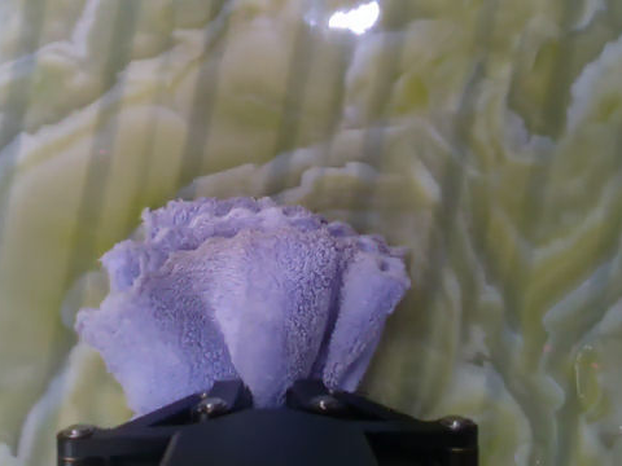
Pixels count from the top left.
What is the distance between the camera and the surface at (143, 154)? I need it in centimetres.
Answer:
26.0
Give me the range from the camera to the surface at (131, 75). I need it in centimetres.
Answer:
25.8
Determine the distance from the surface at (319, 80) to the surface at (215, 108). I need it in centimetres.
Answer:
4.9
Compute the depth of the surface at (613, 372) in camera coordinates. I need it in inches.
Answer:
11.4
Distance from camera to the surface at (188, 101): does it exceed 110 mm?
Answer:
Yep.
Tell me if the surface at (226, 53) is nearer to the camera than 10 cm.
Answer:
Nope.
